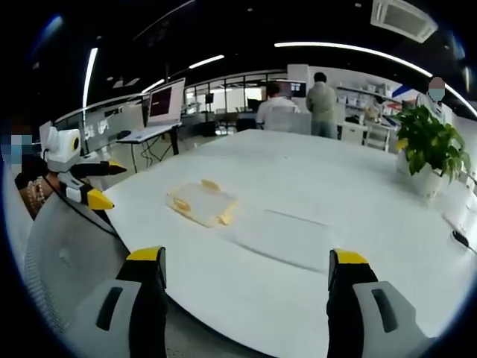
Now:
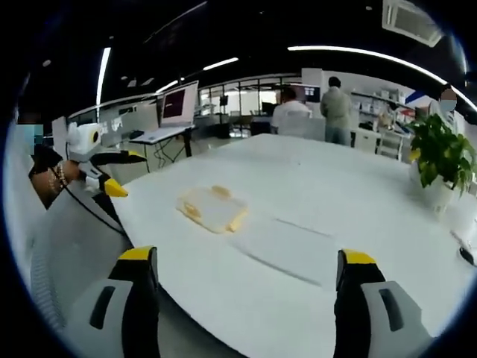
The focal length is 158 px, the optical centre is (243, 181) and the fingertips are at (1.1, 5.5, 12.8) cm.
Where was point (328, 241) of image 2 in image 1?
[321, 229]
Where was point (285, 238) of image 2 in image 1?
[278, 228]
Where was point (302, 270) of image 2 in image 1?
[297, 258]
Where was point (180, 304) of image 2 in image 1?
[179, 303]
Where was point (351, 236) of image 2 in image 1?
[343, 224]
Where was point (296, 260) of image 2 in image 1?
[290, 249]
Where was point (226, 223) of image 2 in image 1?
[217, 216]
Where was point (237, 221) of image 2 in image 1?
[228, 214]
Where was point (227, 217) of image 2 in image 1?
[218, 210]
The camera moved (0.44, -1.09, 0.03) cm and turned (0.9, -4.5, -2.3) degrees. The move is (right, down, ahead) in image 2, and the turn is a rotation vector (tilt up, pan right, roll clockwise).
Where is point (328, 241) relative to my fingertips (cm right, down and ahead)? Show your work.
Same point in image 1: (321, 229)
Lens distortion: too large to triangulate
Estimated depth ≈ 25.3 cm
Right of the camera ≈ 16.0 cm
Down from the camera ≈ 11.3 cm
From the fingertips = (right, down, depth) - fingertips = (16.0, 11.3, 25.3) - (1.1, 5.5, 12.8) = (14.9, 5.8, 12.5) cm
Between the fingers? no
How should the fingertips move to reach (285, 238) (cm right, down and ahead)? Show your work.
Same point in image 1: (278, 228)
Lens distortion: small
Without the rotation = (278, 228) rotated by (-0.9, 4.5, 2.3) degrees = (289, 233)
Shift in y = 233 - 238 = -5 px, too small to triangulate
Estimated depth ≈ 27.3 cm
Right of the camera ≈ 7.8 cm
Down from the camera ≈ 10.5 cm
From the fingertips = (right, down, depth) - fingertips = (7.8, 10.5, 27.3) - (1.1, 5.5, 12.8) = (6.7, 5.0, 14.5) cm
Between the fingers? no
